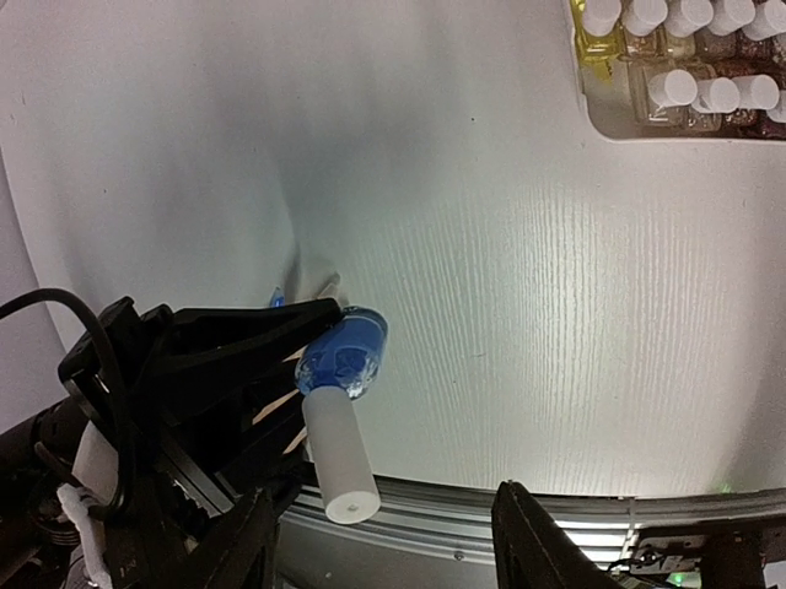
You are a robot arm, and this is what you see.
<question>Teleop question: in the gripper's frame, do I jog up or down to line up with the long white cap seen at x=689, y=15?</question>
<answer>Up</answer>
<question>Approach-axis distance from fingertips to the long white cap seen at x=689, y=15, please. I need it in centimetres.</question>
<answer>Around 9cm</answer>
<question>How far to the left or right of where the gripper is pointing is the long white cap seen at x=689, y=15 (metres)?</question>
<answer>Right 0.13m</answer>
